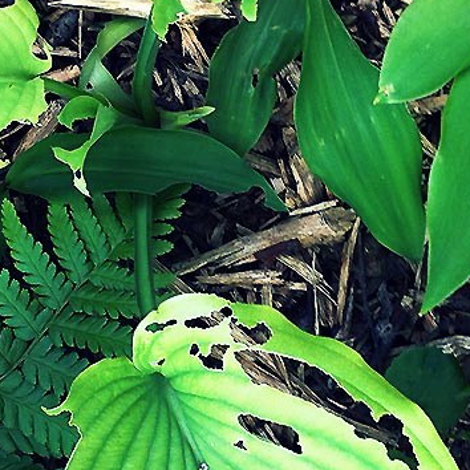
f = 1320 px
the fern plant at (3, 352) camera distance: 58.1 centimeters
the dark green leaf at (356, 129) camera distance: 58.4 centimeters
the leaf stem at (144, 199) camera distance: 59.4 centimeters
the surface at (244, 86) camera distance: 60.4 centimeters
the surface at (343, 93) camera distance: 58.3 centimeters
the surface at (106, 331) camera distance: 58.6 centimeters
